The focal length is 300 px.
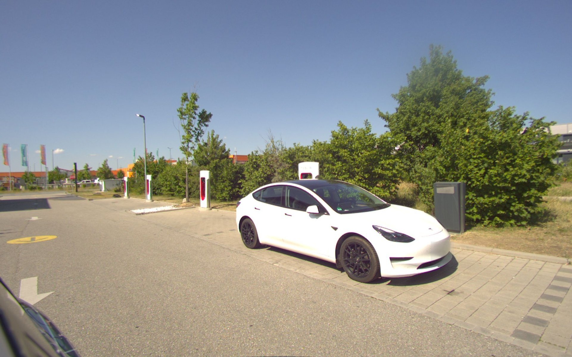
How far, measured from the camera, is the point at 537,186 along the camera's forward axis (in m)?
6.51

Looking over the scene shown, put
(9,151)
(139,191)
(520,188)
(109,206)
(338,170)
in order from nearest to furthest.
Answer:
(520,188) < (338,170) < (109,206) < (139,191) < (9,151)

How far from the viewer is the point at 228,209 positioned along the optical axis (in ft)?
45.0

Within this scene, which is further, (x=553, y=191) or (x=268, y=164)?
(x=268, y=164)

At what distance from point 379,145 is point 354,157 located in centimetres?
108

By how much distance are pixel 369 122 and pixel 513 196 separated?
512 cm

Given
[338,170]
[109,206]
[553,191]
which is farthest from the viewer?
[109,206]

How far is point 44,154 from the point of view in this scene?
216ft

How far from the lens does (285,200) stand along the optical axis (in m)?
5.60

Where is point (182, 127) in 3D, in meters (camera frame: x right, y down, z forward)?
(-5.32, -2.65, 16.03)

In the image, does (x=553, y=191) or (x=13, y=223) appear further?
(x=13, y=223)

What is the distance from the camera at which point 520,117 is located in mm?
7331

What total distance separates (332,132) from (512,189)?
5.43m

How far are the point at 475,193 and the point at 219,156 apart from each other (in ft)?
74.5

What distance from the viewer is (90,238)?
26.4ft

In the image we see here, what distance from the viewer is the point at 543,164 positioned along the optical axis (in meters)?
6.77

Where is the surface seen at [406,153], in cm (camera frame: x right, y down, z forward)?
(489, -89, 1163)

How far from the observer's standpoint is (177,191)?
72.7ft

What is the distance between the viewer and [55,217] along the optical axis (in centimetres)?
1360

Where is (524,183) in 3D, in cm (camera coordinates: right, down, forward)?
(540, 13, 661)

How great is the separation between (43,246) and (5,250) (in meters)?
0.66

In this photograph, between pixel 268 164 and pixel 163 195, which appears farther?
pixel 163 195

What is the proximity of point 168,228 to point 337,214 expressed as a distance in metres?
6.87
